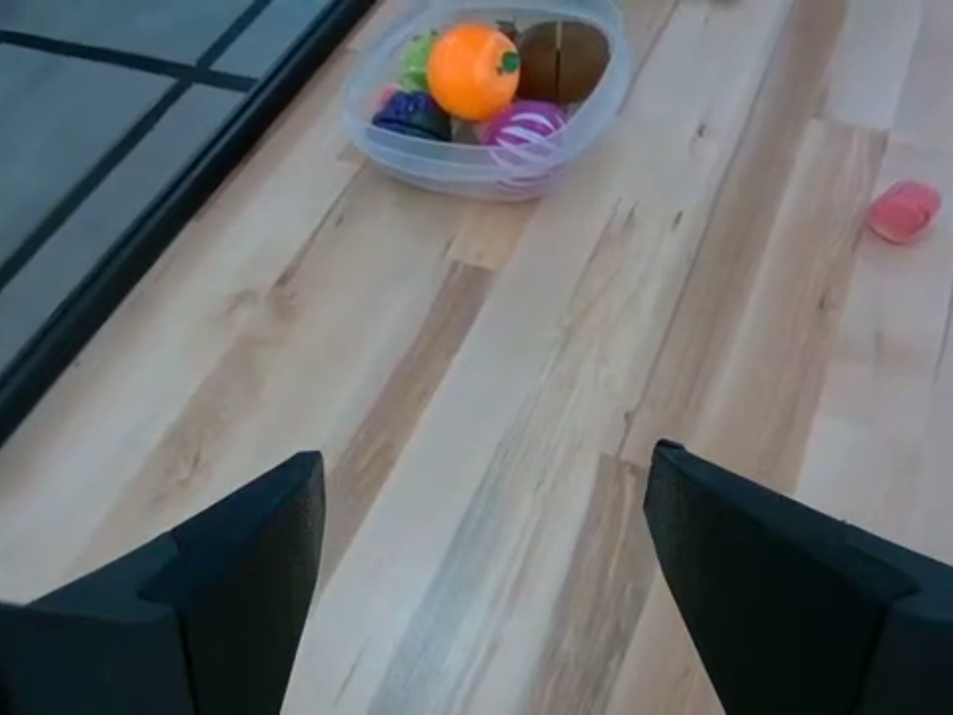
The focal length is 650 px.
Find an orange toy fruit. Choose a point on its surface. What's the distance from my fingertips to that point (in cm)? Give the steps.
Where the fingertips would meet: pixel (480, 477), depth ≈ 11.0 cm
Orange toy fruit: pixel (475, 60), depth ≈ 36.9 cm
Ahead = object depth − fingertip depth = 36.9 − 11.0 = 25.9 cm
Right of the fingertips ≈ 2.1 cm
Down from the fingertips ≈ -19.4 cm
Straight-line distance = √(ahead² + right² + down²) = √(25.9² + 2.1² + (-19.4)²) = 32.4 cm
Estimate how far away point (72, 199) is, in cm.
187.9
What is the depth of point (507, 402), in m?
0.336
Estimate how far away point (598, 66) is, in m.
0.403
